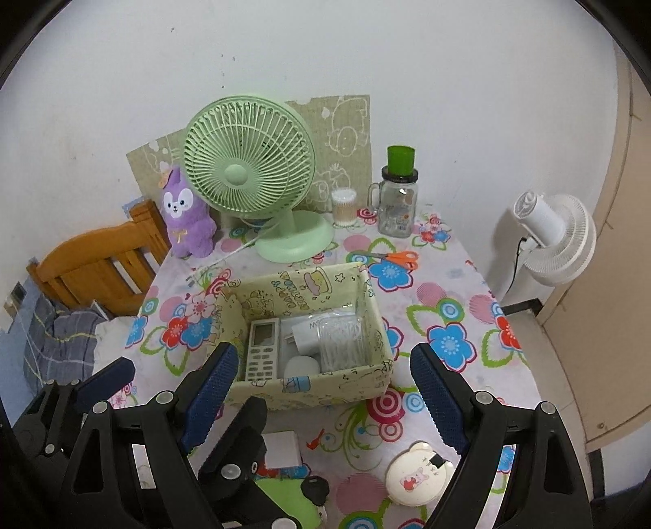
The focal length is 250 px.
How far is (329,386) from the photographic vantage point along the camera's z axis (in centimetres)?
22.9

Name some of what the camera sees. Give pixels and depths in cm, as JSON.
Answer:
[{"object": "black key", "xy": [315, 490], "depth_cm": 20.3}, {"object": "yellow cartoon-print box", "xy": [309, 391], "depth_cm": 23.3}, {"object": "cream bear-shaped case", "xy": [419, 474], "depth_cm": 20.5}, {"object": "white remote", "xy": [263, 352], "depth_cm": 32.7}, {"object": "white card", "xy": [283, 450], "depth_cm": 23.5}]

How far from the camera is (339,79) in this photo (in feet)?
1.292

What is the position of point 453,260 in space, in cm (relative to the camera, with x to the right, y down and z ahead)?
(25.9, -3.7, 45.1)

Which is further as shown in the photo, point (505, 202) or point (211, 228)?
point (505, 202)

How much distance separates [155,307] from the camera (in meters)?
0.444

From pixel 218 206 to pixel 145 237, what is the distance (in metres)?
0.359

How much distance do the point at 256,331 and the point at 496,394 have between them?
36.2 centimetres

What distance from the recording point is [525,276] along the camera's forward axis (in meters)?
0.912

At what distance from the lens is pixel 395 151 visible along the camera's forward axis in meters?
0.398

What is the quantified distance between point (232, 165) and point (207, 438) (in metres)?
0.379

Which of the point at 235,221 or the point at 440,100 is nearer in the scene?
the point at 440,100

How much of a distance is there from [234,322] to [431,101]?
0.597m

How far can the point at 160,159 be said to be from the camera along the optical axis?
463mm

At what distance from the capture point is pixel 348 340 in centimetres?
30.1

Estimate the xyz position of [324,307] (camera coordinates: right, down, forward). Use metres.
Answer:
(0.002, 0.042, 0.370)

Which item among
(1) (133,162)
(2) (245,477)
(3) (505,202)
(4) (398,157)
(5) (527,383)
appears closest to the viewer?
(2) (245,477)

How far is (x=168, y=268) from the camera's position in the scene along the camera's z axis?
1.742 feet
